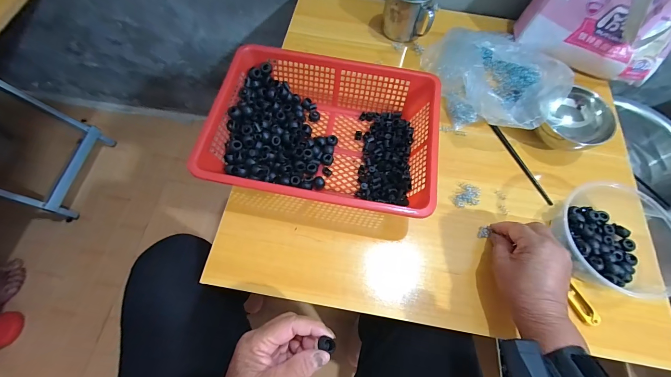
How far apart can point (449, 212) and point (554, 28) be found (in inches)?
14.29

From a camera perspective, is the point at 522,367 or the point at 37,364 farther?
the point at 37,364

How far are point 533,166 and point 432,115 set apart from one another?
211 mm

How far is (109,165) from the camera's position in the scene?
0.990m

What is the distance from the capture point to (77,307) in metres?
0.774

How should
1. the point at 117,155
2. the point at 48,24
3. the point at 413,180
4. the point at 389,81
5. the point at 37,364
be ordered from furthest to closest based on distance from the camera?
the point at 117,155 → the point at 48,24 → the point at 37,364 → the point at 389,81 → the point at 413,180

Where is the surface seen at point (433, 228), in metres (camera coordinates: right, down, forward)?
(0.137, 0.056, 0.409)

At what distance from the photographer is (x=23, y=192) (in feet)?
3.236

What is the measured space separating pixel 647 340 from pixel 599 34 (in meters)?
0.441

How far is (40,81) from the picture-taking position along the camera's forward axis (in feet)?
3.365

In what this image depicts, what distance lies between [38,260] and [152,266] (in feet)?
2.391

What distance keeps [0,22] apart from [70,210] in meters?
0.532

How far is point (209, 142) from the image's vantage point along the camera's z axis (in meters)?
0.374

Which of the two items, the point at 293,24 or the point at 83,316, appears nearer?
the point at 293,24

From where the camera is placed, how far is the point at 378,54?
54.3cm

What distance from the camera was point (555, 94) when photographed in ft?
1.328

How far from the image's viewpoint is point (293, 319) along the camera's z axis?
294 millimetres

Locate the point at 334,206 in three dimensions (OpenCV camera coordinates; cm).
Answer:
(-0.2, 2.5, 41.7)

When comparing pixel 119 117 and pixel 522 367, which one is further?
pixel 119 117

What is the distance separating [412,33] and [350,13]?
13.5 cm

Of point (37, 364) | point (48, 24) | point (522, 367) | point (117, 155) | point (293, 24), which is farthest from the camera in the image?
point (117, 155)

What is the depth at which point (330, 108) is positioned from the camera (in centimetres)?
48.0

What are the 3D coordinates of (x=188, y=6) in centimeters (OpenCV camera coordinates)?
(-33.6, -41.6, 67.0)
